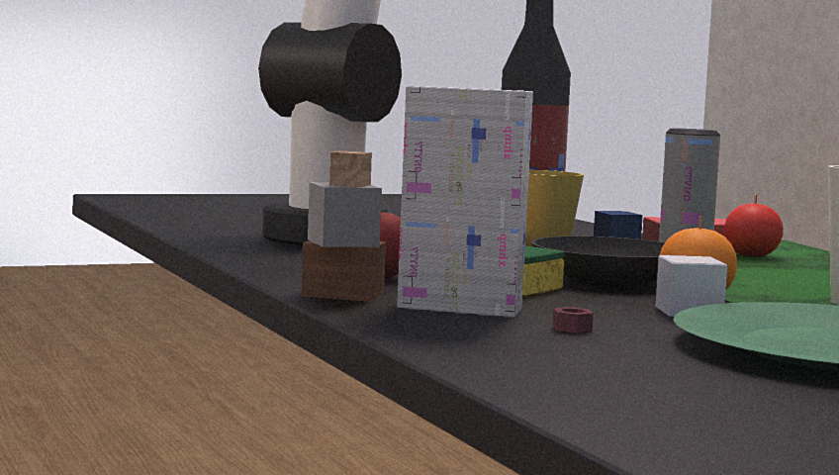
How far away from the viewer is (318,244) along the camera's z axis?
3.317 ft

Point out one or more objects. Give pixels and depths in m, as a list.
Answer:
- nut (573, 320): 0.913 m
- block (343, 272): 1.009 m

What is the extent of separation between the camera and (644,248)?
1221mm

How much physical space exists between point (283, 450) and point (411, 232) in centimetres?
197.8

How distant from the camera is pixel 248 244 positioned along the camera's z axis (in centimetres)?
130.9

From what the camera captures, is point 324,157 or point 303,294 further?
point 324,157

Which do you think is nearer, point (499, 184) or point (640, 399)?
point (640, 399)

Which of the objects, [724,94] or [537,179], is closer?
[537,179]

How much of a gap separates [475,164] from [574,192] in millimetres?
403

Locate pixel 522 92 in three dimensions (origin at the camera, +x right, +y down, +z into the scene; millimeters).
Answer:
(75, -105, 943)

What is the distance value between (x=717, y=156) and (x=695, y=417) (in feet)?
2.059

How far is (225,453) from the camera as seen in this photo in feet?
9.288

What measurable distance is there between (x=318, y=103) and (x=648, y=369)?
0.615 m

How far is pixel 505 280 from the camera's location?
96.1 cm

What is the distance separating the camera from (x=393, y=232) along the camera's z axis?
110.1cm

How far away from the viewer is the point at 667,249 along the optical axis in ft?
3.511

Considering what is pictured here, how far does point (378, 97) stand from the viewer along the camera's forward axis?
1341 mm

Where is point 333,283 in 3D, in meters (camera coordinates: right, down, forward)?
(-0.066, 0.036, 1.012)
